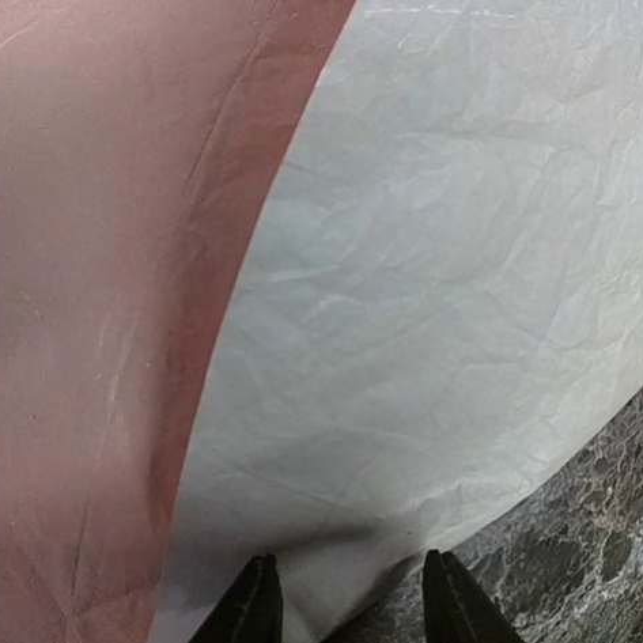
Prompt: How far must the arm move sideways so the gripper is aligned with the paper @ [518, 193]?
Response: Right 4.7 centimeters.

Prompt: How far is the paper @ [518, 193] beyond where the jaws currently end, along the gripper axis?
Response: About 6.5 centimeters.

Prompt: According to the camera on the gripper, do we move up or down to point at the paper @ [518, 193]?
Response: Up.

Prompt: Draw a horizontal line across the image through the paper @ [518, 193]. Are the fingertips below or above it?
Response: Below.

